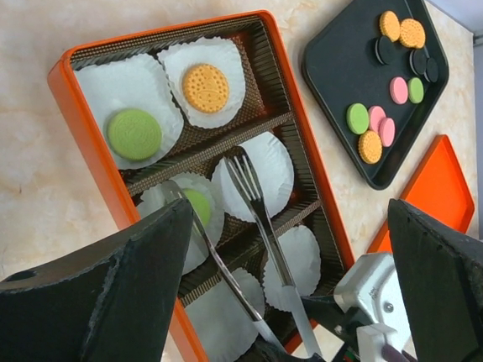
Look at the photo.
If the camera image were accidentally flipped horizontally twice, which side of the gripper would the orange cookie seen at (206,86) be on, right or left?
left

If columns are counted from the image's right edge, is the green cookie seen at (133,134)'s column number minus the orange cookie seen at (206,86)'s negative or positive?
positive

Which way, left or right, is the wrong direction to pan the camera to centre the green cookie seen at (133,134)?
right

